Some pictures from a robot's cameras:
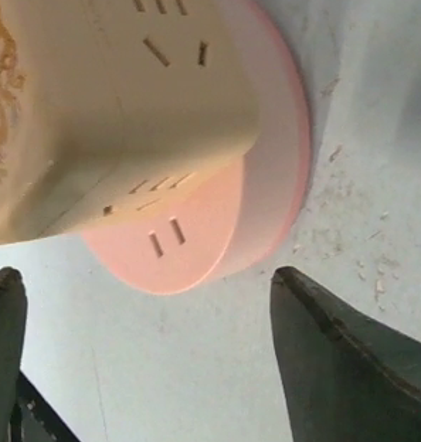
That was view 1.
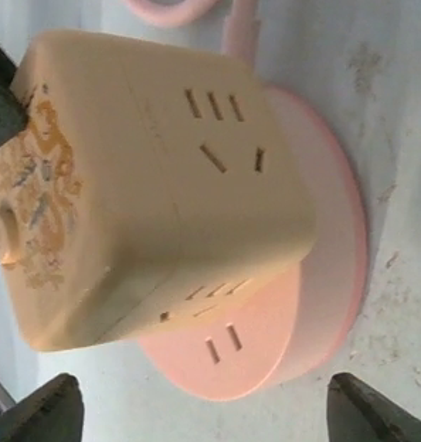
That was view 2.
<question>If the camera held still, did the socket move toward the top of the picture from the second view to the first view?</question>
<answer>yes</answer>
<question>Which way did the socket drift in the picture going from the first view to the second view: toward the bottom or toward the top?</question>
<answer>toward the bottom</answer>
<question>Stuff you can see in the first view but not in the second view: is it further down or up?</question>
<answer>down</answer>
